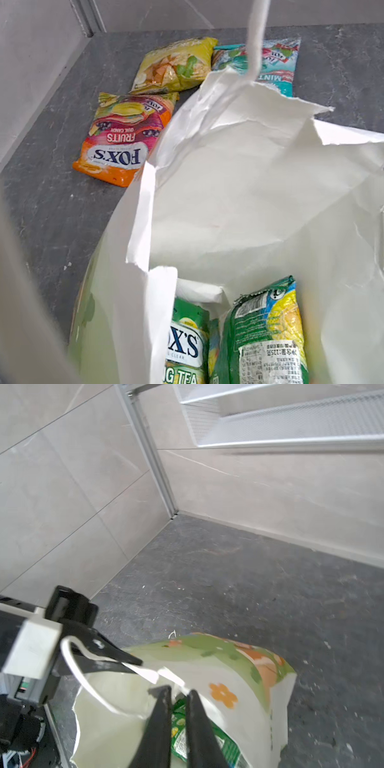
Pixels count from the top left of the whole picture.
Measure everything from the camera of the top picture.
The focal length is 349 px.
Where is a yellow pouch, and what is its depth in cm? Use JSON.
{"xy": [172, 65], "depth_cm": 52.2}
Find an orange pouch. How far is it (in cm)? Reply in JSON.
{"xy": [123, 146], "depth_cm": 50.6}
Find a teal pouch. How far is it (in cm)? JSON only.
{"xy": [275, 65], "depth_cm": 49.4}
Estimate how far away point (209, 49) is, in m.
0.547
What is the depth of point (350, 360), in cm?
21.6
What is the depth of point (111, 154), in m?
0.512
